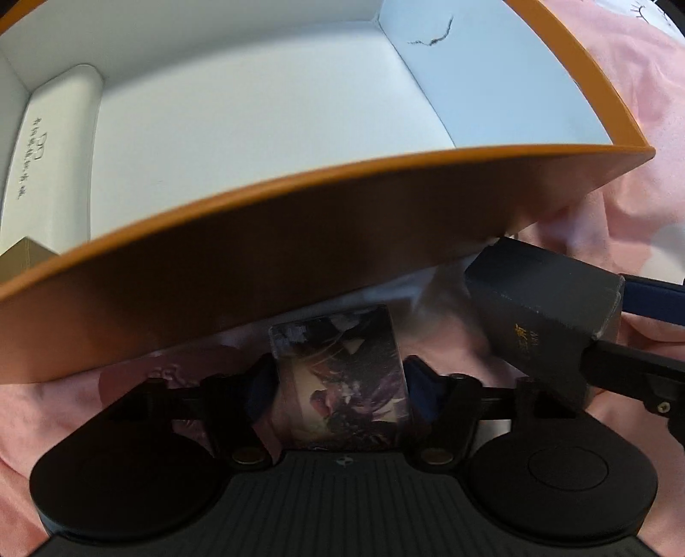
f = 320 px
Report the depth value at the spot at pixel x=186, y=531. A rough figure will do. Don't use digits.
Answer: four centimetres
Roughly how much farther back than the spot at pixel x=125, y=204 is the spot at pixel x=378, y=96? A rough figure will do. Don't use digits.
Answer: four centimetres
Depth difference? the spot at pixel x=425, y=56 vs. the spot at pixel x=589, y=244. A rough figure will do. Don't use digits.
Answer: three centimetres
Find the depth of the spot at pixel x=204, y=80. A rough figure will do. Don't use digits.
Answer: seventeen centimetres
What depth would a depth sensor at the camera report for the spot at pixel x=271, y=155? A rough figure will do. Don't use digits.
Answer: seventeen centimetres
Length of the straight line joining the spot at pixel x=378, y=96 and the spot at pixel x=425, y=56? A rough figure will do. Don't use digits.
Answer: five centimetres
